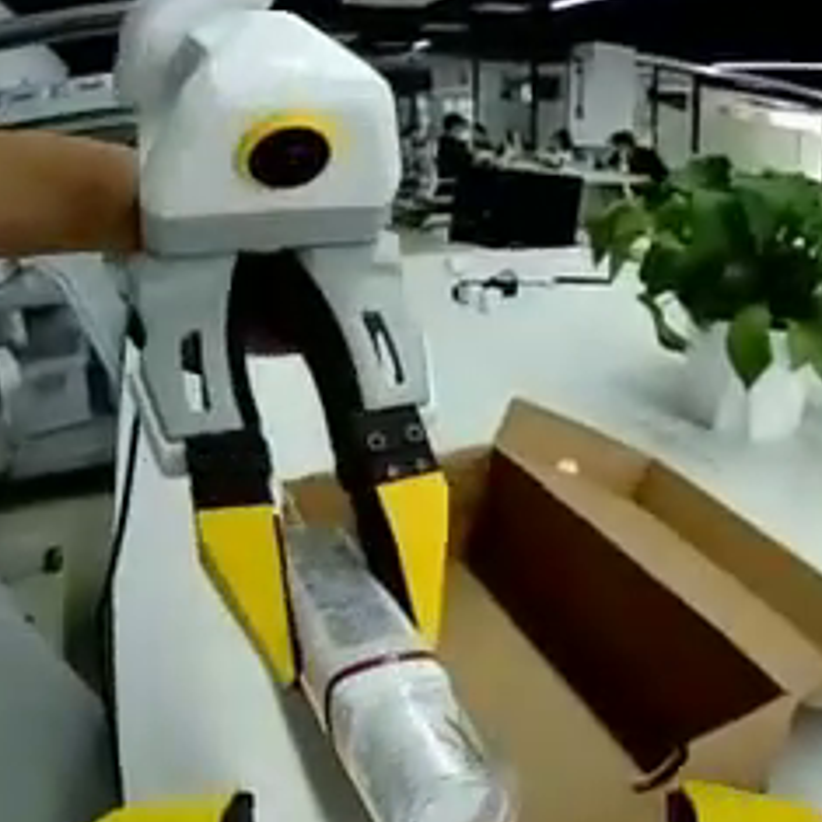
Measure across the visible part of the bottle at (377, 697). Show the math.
True span ≈ 2.8 cm
Edges: (326, 727), (438, 662)
Span in the image = √((438 - 326)² + (727 - 662)²) = 129 px
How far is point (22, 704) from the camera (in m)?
0.31
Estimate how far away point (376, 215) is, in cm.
21.1
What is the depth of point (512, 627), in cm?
46.9
